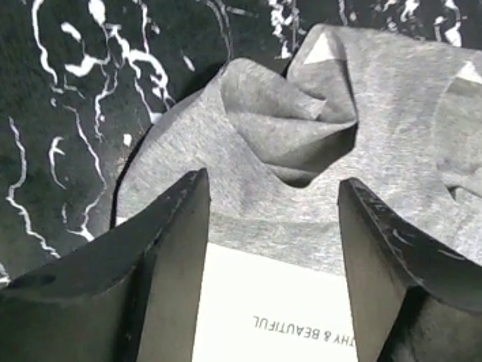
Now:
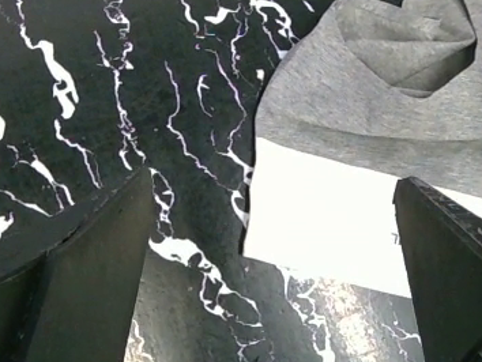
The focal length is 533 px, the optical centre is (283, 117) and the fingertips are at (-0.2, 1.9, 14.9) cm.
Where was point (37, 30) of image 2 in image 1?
out of view
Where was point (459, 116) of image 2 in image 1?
[332, 200]
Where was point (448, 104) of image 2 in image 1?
[324, 188]
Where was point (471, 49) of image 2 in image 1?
[352, 132]
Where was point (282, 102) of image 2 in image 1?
[151, 179]
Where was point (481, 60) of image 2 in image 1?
[360, 145]
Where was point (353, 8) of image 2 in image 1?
[237, 73]
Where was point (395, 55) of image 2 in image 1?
[277, 132]
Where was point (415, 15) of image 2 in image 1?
[302, 92]
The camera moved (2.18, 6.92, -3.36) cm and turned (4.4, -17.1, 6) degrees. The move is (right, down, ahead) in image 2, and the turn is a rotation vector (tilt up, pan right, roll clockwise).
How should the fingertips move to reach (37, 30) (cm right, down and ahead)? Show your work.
Same point in image 1: out of view, so can't triangulate
Depth ≈ 33.1 cm
Right of the camera ≈ -15.4 cm
Down from the camera ≈ -5.5 cm
Offset = (right, down, depth) − fingertips = (-15.4, -5.5, 33.1) − (-0.2, 1.9, 14.9) = (-15.2, -7.4, 18.2) cm
Between the fingers? no
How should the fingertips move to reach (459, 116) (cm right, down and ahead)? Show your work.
Same point in image 1: (332, 200)
Lens distortion: small
Without the rotation = (332, 200) rotated by (-4.4, 17.1, -6) degrees = (516, 236)
Shift in y = 236 − 116 = 120 px
Pixels from centre = 236 − 117 = 119 px
Depth = (focal length × move down − pixels from centre × move ahead) ÷ shift = (533 × 6.92 − 119 × (-3.36)) ÷ 120 = (3688.36 − (-399.84)) ÷ 120 = 4088.2 ÷ 120 = 34.1 cm
Right of the camera = (x − centre x) × depth ÷ focal length = (459 − 283) × 34.1 ÷ 533 = 11.3 cm
Down from the camera = (y − centre y) × depth ÷ focal length = (116 − 117) × 34.1 ÷ 533 = -0.1 cm
Offset = (right, down, depth) − fingertips = (11.3, -0.1, 34.1) − (-0.2, 1.9, 14.9) = (11.5, -2.0, 19.2) cm
Between the fingers? no
